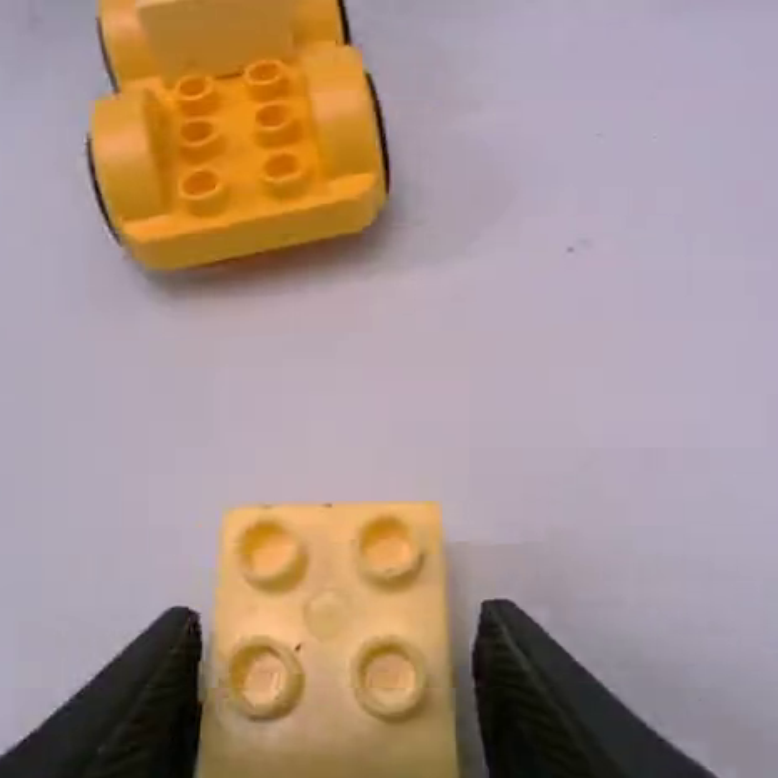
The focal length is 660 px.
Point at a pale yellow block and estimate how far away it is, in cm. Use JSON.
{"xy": [329, 682], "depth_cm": 8.3}
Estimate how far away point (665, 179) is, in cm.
14.6
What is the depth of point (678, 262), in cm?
13.4
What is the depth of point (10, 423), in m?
0.134
